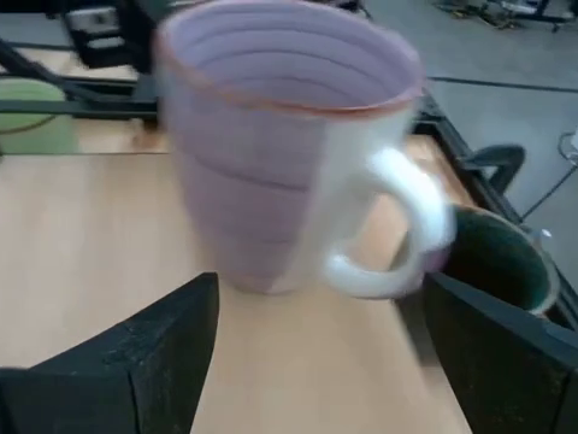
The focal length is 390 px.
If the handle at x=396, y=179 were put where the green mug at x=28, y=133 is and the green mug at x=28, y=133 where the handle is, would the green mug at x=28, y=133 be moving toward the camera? yes
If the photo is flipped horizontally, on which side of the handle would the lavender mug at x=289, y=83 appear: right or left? right
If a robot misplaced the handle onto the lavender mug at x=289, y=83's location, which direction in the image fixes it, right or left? right
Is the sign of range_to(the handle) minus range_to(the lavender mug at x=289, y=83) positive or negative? negative
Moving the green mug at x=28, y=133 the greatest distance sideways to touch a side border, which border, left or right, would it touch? right
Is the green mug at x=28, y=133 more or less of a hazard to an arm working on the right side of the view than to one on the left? less
